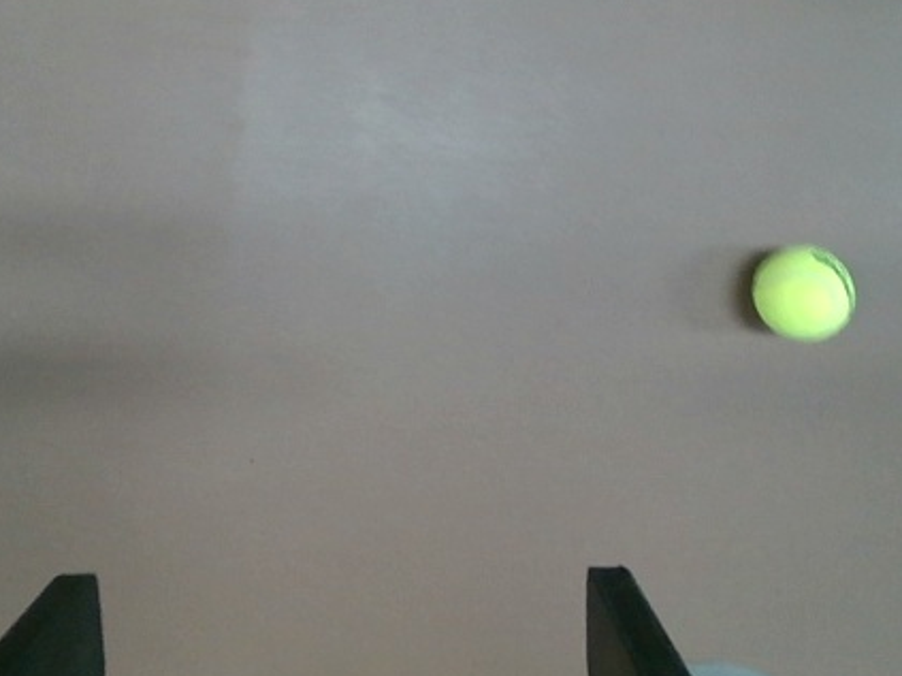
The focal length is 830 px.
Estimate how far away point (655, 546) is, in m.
0.644
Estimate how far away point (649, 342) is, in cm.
61.8
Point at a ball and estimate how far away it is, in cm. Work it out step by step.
Position in the image: (804, 286)
Endpoints: (804, 246), (804, 340)
Apparent size = 340 - 246 = 94 px
True size ≈ 6.7 cm
Distance = focal length · true size / apparent size = 830 · 6.7 / 94 = 59.2 cm
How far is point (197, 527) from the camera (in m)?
0.570
